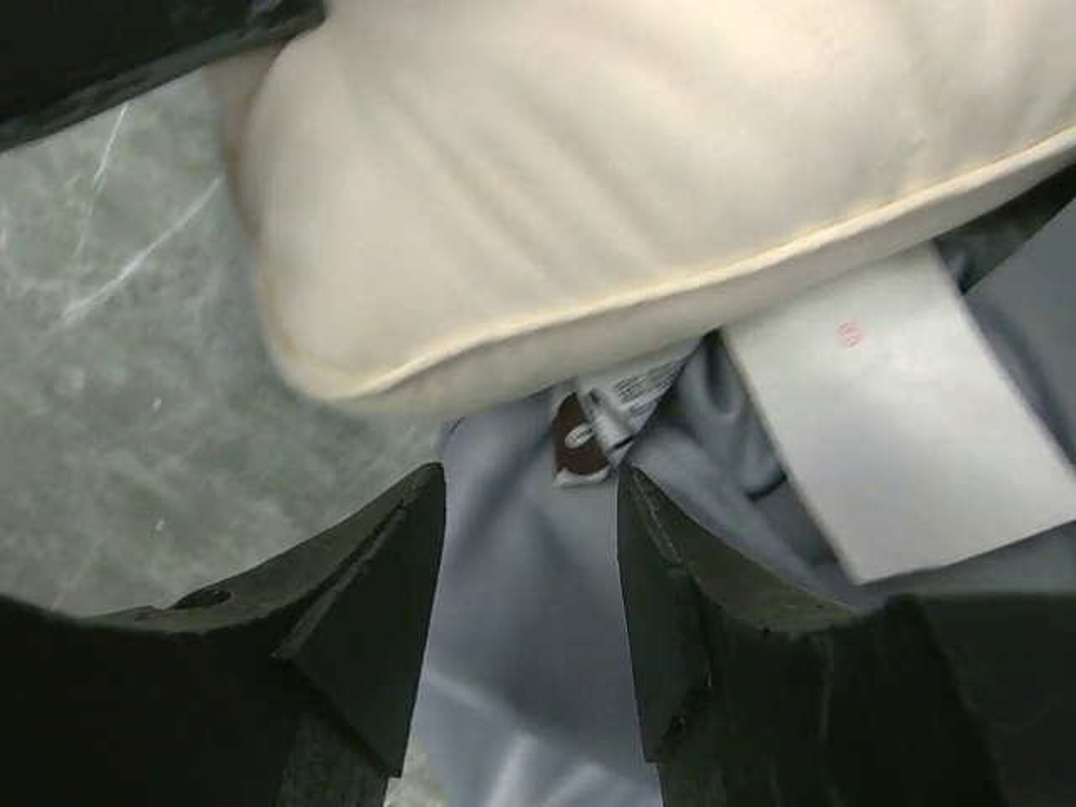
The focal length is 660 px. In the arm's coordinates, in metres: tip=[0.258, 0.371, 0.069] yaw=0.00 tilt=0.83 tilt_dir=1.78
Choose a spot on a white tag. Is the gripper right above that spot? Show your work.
White tag: at (891, 404)
Where the gripper would land: (552, 465)
Offset right in the image ≈ 0.081 m
Offset up in the image ≈ 0.018 m
Image right, in the arm's axes = (cos(yaw), sin(yaw)) = (cos(0.00), sin(0.00)) = (1.000, 0.000)
Image up, in the arm's axes = (-sin(yaw), cos(yaw)) = (0.000, 1.000)
Move = offset right × image right + offset up × image up = 0.081 × (1.000, 0.000) + 0.018 × (0.000, 1.000) = (0.081, 0.018) m
Target = tip + move = (0.258, 0.371) + (0.081, 0.018) = (0.339, 0.389) m
Distance to move = √(0.081² + 0.018²) = 0.083 m
Lined up (within 0.02 m)? 0.083 ≥ 0.02, so no
